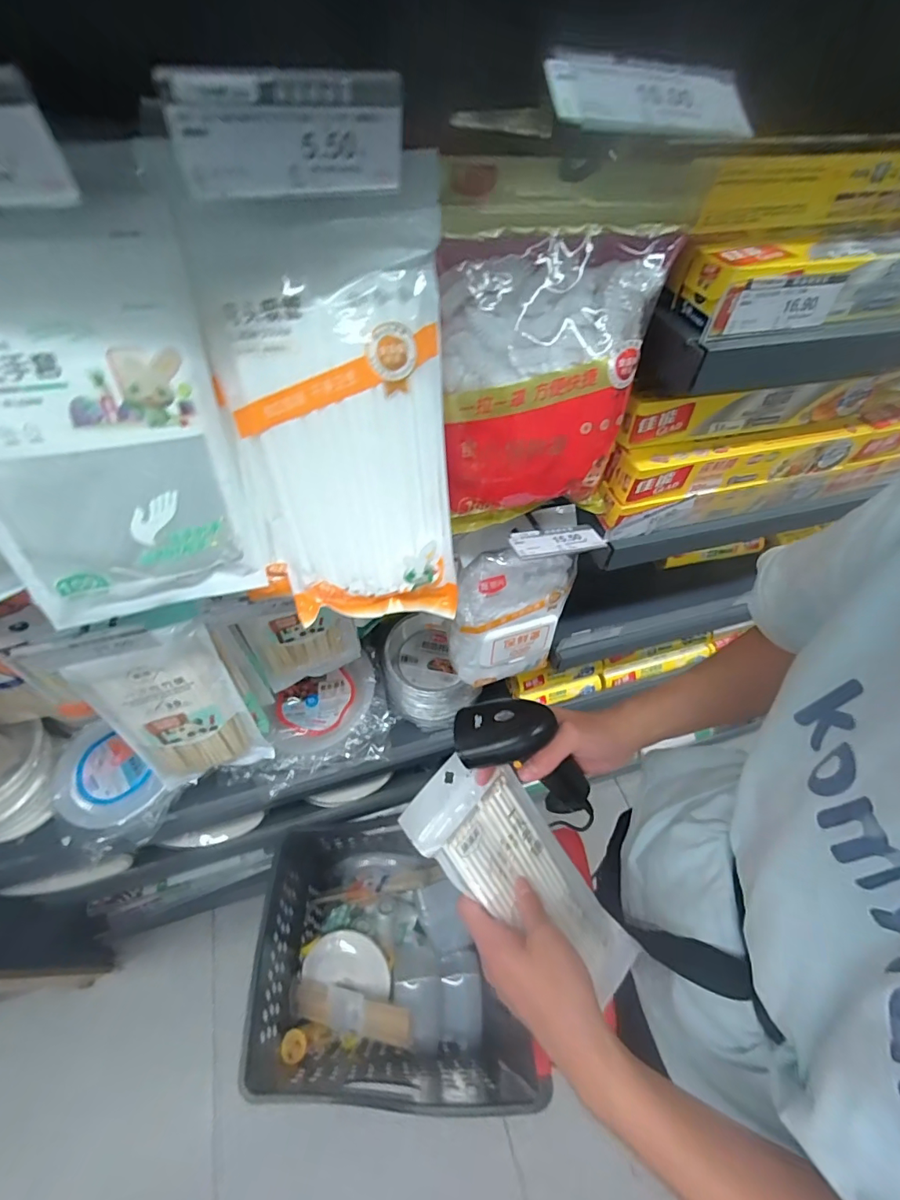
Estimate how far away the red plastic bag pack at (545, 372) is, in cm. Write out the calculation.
Endpoints: (529, 232), (529, 509)
True size ≈ 23.7 cm
Apparent size = 509 - 232 = 277 px
Focal length ≈ 480 px
Depth = focal length · true size / apparent size = 480 · 23.7 / 277 = 41.1 cm
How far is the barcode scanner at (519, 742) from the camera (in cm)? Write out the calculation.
Endpoints: (456, 714), (590, 791)
True size ≈ 15.0 cm
Apparent size = √((590 - 456)² + (791 - 714)²) = 155 px
Depth = focal length · true size / apparent size = 480 · 15.0 / 155 = 46.5 cm
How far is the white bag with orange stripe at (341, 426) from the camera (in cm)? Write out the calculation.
Endpoints: (280, 239), (303, 624)
True size ≈ 29.6 cm
Apparent size = √((303 - 280)² + (624 - 239)²) = 386 px
Depth = focal length · true size / apparent size = 480 · 29.6 / 386 = 36.8 cm
